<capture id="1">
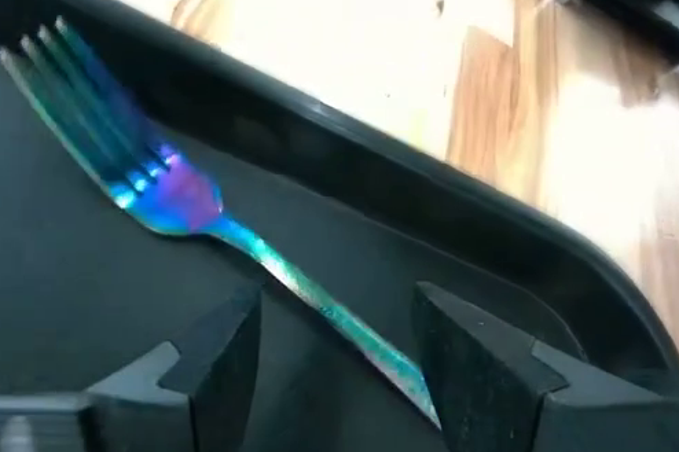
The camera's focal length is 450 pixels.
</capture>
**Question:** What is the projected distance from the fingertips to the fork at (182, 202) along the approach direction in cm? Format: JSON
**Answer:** {"estimate_cm": 2.5}

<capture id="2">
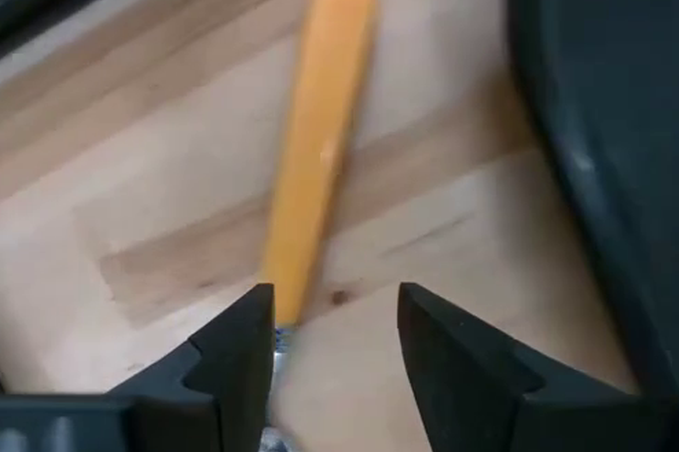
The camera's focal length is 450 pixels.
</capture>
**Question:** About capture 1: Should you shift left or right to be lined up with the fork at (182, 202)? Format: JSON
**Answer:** {"estimate": "left"}

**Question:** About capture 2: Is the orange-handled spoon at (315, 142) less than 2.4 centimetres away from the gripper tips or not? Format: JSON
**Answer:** {"estimate": false}

